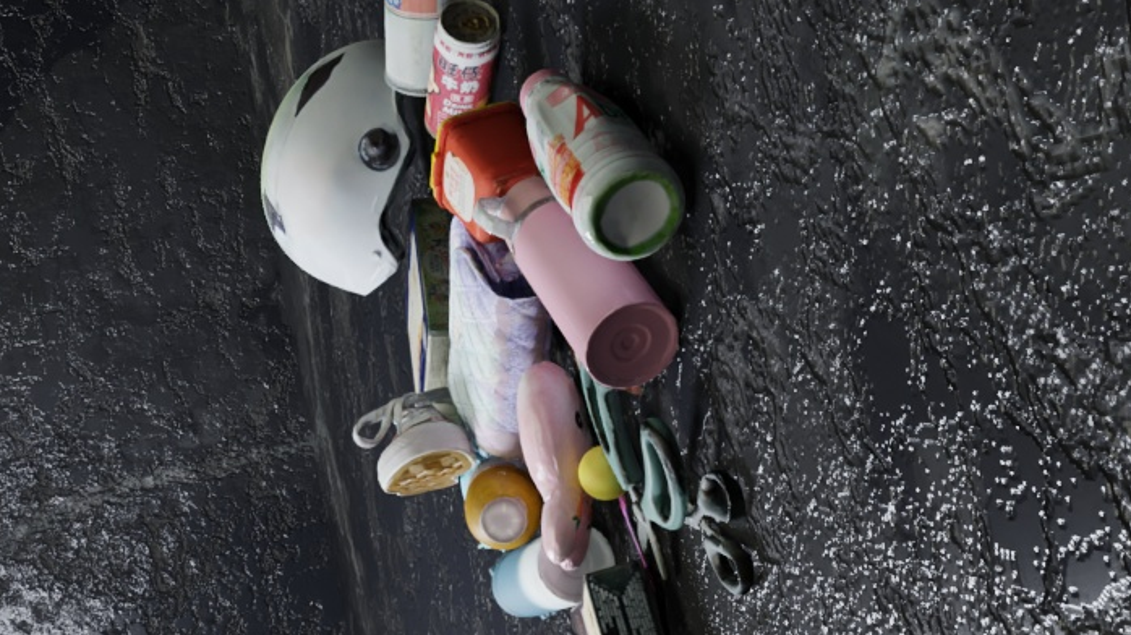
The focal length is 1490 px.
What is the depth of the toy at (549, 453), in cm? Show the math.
Opposite edges: (539, 363), (581, 564)
Actual size across the view ≈ 15.7 cm
Apparent size = sqrt((581 - 539)^2 + (564 - 363)^2) = 205 px
Depth = focal length * actual size / apparent size = 1490 * 15.7 / 205 = 114.1 cm
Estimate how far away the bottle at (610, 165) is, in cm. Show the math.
Opposite edges: (524, 82), (663, 246)
Actual size across the view ≈ 13.9 cm
Apparent size = sqrt((663 - 524)^2 + (246 - 82)^2) = 215 px
Depth = focal length * actual size / apparent size = 1490 * 13.9 / 215 = 96.3 cm
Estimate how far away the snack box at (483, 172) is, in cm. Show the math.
Opposite edges: (463, 112), (507, 240)
Actual size across the view ≈ 10.6 cm
Apparent size = sqrt((507 - 463)^2 + (240 - 112)^2) = 135 px
Depth = focal length * actual size / apparent size = 1490 * 10.6 / 135 = 117.0 cm
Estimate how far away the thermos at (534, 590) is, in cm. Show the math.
Opposite edges: (492, 594), (615, 556)
Actual size across the view ≈ 11.0 cm
Apparent size = sqrt((615 - 492)^2 + (594 - 556)^2) = 129 px
Depth = focal length * actual size / apparent size = 1490 * 11.0 / 129 = 127.1 cm
